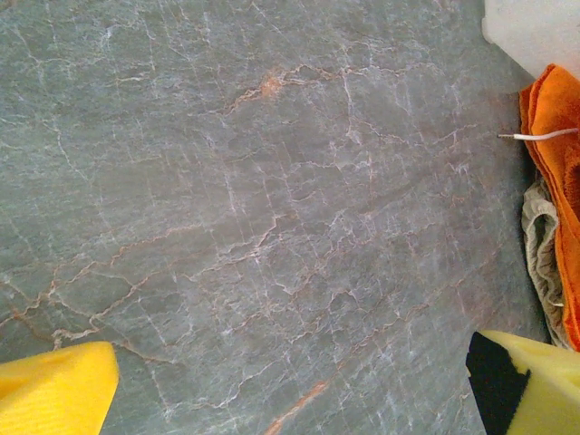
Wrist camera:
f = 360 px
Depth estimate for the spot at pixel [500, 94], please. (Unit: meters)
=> about 0.380 meters
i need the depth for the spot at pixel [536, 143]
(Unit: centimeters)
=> about 37.9 centimeters
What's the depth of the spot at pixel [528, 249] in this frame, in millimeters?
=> about 372 millimeters
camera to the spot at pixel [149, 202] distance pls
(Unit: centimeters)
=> about 14.9 centimeters
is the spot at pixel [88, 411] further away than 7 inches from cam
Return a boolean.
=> false
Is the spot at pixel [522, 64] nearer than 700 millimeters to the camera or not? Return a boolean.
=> true
